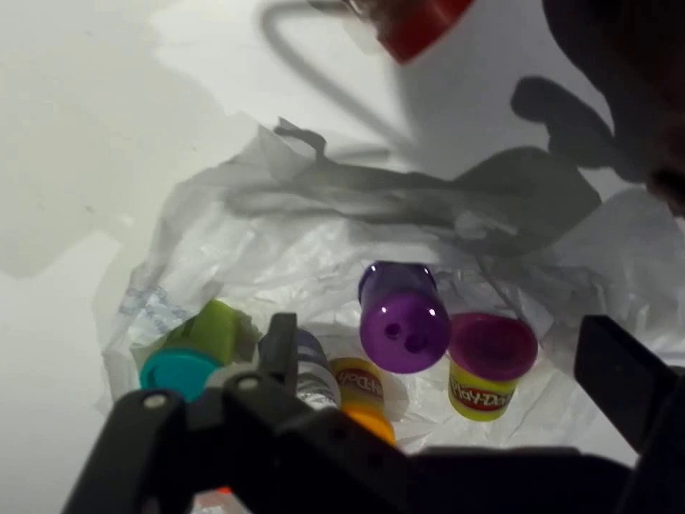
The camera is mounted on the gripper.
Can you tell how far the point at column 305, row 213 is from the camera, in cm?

26.2 centimetres

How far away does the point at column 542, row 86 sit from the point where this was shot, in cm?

25.4 centimetres

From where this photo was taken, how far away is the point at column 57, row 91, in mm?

264 millimetres

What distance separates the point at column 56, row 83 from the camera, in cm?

26.2 centimetres

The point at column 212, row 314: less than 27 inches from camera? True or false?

true

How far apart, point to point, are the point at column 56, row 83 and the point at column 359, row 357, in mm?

230 millimetres

